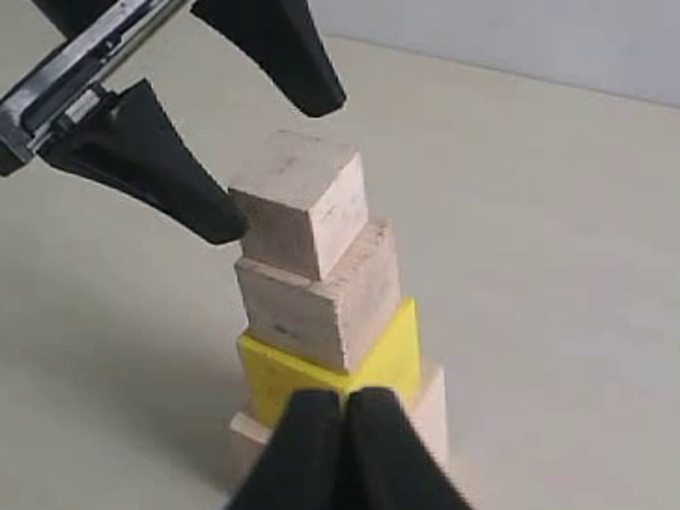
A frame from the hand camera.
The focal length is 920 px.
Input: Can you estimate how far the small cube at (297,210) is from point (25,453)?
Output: 29.8 cm
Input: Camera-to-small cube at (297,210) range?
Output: 34.6 cm
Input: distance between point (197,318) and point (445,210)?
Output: 19.4 cm
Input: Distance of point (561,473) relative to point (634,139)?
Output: 30.0 cm
